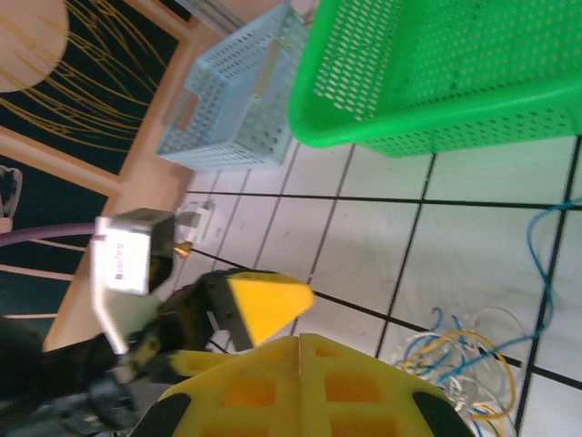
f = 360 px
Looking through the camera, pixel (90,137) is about 25.9 inches away.
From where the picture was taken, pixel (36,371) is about 7.9 inches away.
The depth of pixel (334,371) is 2.8 inches.
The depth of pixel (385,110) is 14.0 inches.
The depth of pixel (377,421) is 2.3 inches.
